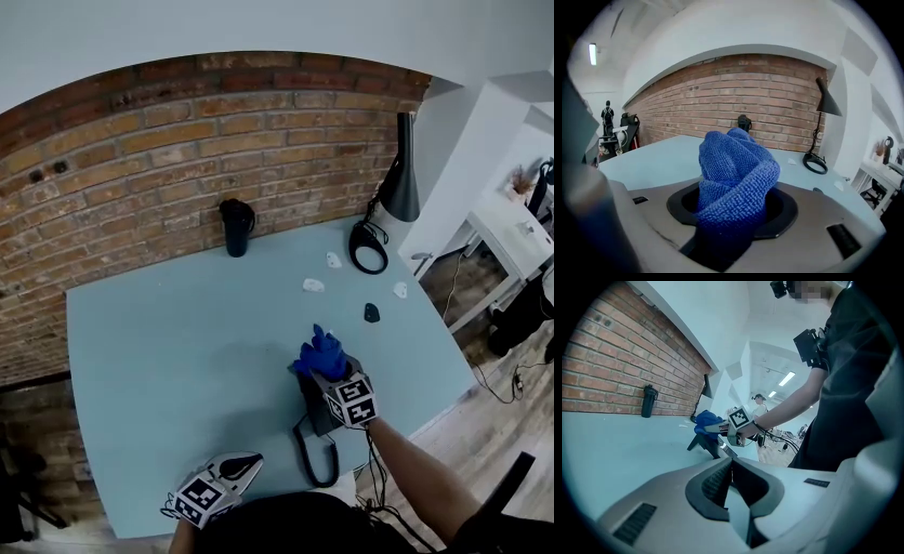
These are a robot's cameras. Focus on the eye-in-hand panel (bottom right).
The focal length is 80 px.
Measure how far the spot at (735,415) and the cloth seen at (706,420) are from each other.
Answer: 124 mm.
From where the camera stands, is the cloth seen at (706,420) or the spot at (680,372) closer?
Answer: The cloth seen at (706,420).
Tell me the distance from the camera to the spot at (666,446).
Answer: 265 mm.
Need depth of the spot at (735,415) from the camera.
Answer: 271 mm.
